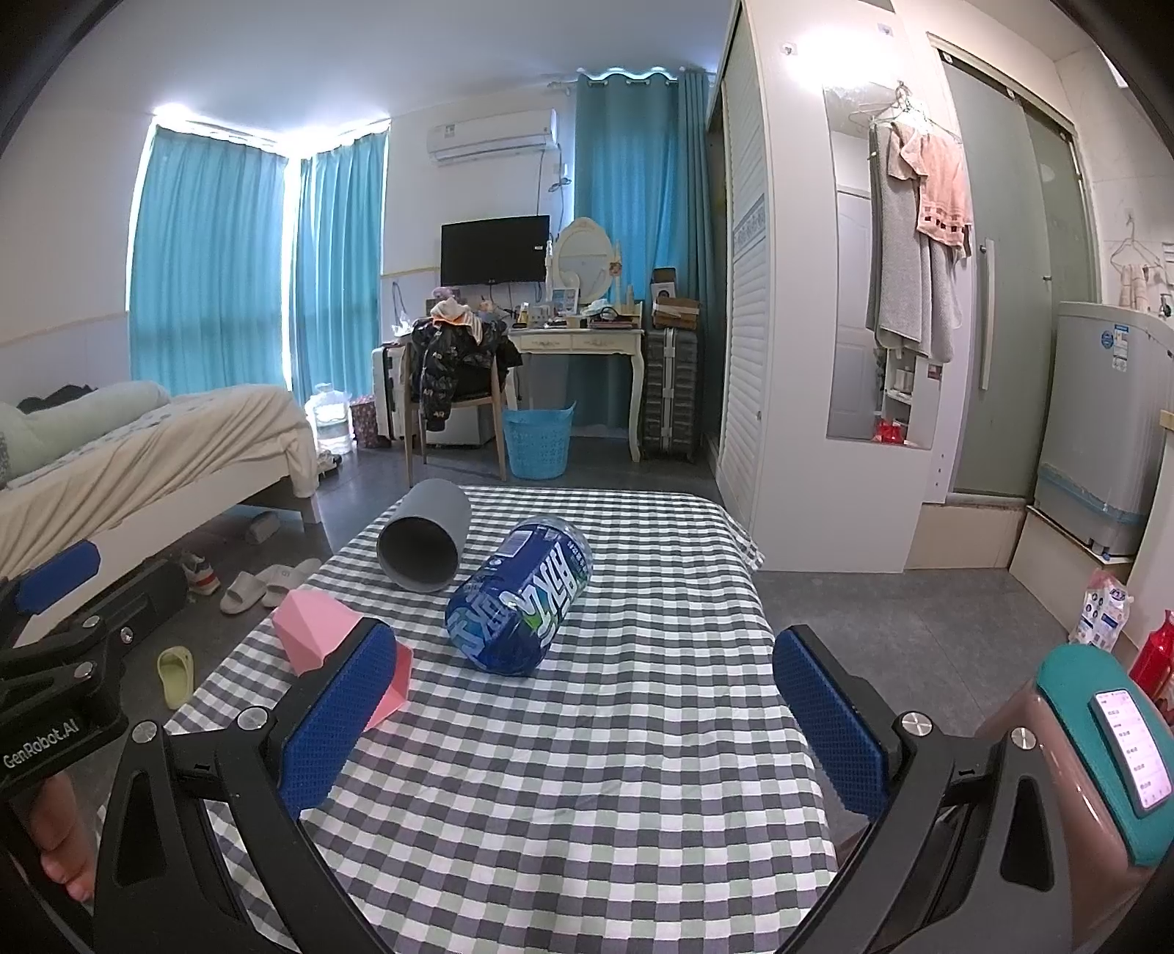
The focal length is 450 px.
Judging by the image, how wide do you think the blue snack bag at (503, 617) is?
6.0 cm
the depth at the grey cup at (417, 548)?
39.5 cm
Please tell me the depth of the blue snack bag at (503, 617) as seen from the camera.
24.8 cm
